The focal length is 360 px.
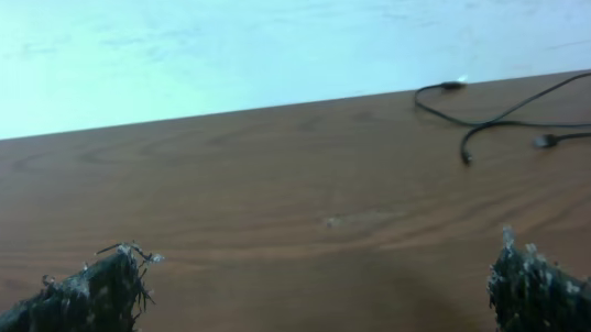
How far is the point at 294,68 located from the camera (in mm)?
583

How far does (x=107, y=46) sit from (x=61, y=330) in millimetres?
595

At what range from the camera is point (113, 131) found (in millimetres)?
617

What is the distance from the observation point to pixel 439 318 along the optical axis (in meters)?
0.259

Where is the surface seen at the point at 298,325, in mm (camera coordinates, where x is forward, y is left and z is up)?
(269, -3, -119)

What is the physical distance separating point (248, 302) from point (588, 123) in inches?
18.95

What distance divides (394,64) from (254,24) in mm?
235

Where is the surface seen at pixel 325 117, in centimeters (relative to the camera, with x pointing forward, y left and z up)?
(56.4, -4.8, 7.8)

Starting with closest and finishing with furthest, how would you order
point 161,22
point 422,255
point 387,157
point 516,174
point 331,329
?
point 331,329
point 422,255
point 516,174
point 387,157
point 161,22

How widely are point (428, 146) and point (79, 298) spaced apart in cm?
43.8

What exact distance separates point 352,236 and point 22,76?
1.961ft

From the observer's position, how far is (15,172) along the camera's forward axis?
532 mm

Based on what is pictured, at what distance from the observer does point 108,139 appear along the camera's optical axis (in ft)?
1.948

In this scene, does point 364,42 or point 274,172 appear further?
point 364,42

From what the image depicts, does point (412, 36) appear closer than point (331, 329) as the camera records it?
No

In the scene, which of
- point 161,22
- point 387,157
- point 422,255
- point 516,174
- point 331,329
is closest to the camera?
point 331,329

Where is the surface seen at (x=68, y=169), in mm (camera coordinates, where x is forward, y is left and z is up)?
(519, 325, -5)

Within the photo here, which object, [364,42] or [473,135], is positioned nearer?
[473,135]

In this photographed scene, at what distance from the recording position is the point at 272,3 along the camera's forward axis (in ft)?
1.741

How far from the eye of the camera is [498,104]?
1.717 ft

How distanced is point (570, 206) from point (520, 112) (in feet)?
0.677

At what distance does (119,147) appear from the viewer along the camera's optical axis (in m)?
0.561

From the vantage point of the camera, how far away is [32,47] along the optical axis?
563mm
